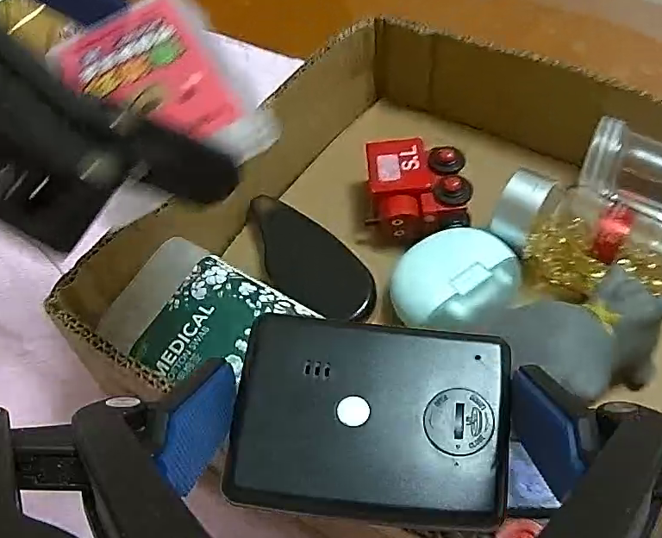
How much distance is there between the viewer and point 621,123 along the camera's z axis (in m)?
0.290

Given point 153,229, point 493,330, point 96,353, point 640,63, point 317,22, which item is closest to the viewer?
point 96,353

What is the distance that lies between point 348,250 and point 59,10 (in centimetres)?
16.3

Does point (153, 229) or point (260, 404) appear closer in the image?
point (260, 404)

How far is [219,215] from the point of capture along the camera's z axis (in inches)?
11.89

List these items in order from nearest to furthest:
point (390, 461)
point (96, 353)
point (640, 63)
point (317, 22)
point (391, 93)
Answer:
point (390, 461), point (96, 353), point (391, 93), point (640, 63), point (317, 22)

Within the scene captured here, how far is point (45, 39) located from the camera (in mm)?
436

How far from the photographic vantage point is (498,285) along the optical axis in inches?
10.47

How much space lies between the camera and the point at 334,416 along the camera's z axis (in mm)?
129

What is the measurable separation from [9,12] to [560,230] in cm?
41.9

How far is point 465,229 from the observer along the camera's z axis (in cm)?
28.7

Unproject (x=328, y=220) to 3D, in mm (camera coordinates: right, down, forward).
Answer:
(-1, -25, 330)

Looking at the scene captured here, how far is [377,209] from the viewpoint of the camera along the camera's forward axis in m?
0.307

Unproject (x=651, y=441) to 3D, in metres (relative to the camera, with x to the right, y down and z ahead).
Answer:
(0.045, 0.025, 0.081)

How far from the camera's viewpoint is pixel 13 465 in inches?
3.01

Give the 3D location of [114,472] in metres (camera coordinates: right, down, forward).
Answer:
(-0.028, 0.027, 0.077)

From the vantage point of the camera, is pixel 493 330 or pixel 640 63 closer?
pixel 493 330

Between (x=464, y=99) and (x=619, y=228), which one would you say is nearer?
(x=619, y=228)

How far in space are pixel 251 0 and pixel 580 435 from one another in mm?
493

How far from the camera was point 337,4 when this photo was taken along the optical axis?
1.614 ft

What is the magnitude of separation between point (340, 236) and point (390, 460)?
0.206 m

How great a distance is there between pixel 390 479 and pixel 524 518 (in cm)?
10.1

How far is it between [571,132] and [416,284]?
141mm
